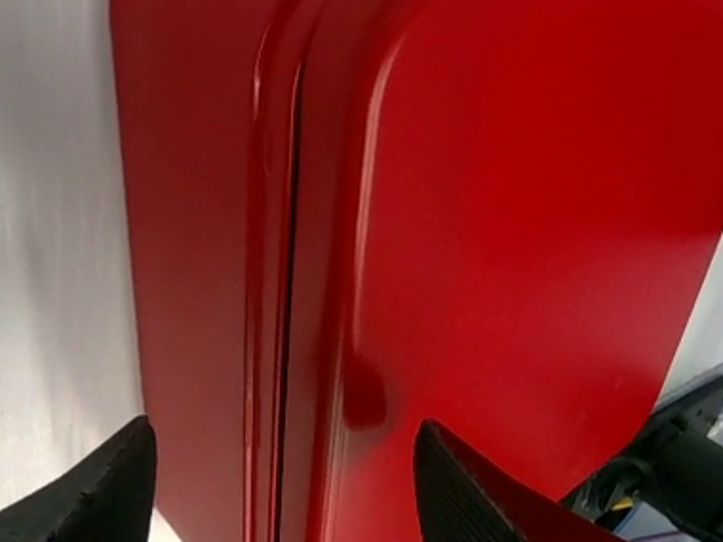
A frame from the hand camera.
- Which is more close to camera, the spot at (136,92) or the spot at (554,362)?
A. the spot at (136,92) B. the spot at (554,362)
- A
- Which is more close to camera, the spot at (56,383) or the spot at (575,38)?
A. the spot at (56,383) B. the spot at (575,38)
- B
- Which is more close to camera, the spot at (615,194) or the closed red box seen at (527,223)?
A. the spot at (615,194) B. the closed red box seen at (527,223)
- B
- How far is the spot at (136,92) from the closed red box seen at (527,223)?
A. 13.5 cm B. 5.1 cm C. 8.3 cm
- C
- Quick one: depth of the spot at (290,407)?
A. 68.3 cm B. 23.6 cm C. 40.1 cm D. 13.9 cm
- D
- So how far away from us is the spot at (58,196) in this picture?
A. 8.1 cm B. 15.9 cm C. 4.1 cm
- B
- Give me the direct distance from the spot at (290,407) to the spot at (554,362).
A. 3.9 cm B. 8.5 cm
- B
